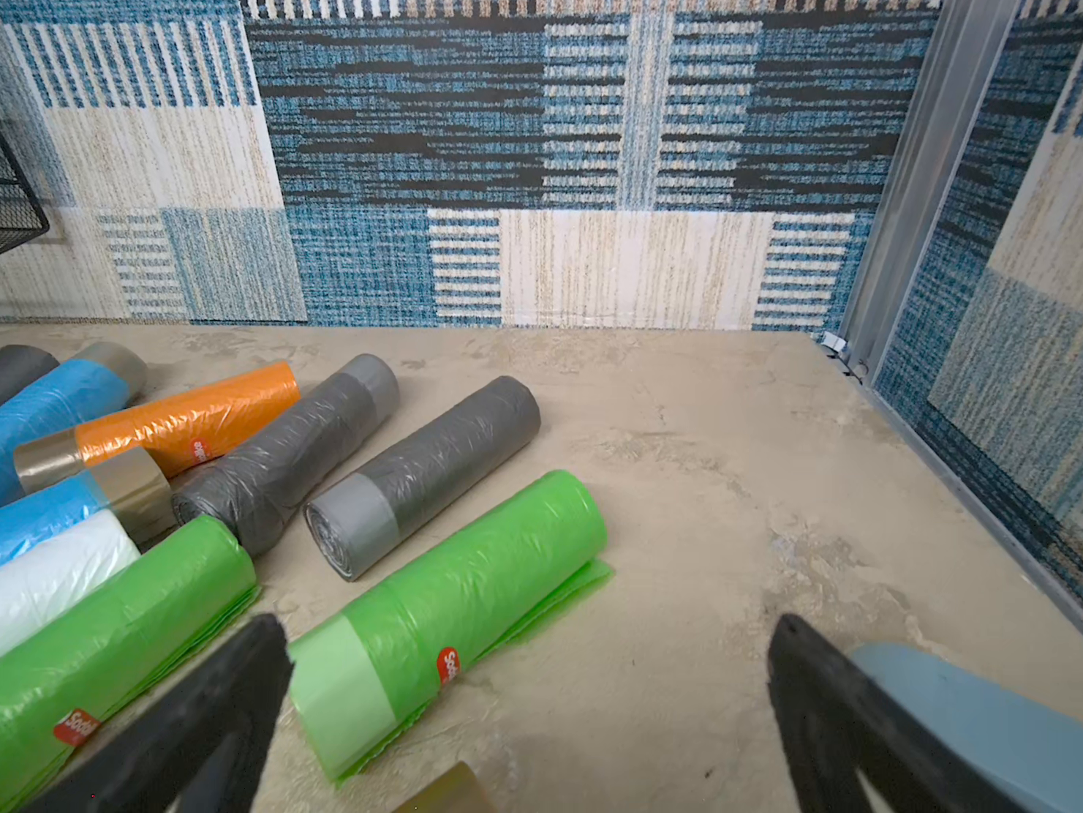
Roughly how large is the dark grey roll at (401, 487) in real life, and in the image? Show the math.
Physical size ≈ 15.1 cm
Edges: (320, 549), (529, 392)
Apparent size = sqrt((529 - 320)^2 + (549 - 392)^2) = 261 px
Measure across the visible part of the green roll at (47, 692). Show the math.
Physical size ≈ 4.1 cm
Edges: (15, 648), (82, 740)
Apparent size = sqrt((82 - 15)^2 + (740 - 648)^2) = 114 px
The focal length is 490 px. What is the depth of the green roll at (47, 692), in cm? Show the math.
Distance = focal length * physical size / apparent size = 490 * 4.1 / 114 = 17.6 cm
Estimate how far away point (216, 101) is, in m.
0.444
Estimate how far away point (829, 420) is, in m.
0.379
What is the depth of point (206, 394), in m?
0.330
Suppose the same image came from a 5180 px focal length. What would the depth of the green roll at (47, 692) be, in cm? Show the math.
Distance = focal length * physical size / apparent size = 5180 * 4.1 / 114 = 186.3 cm
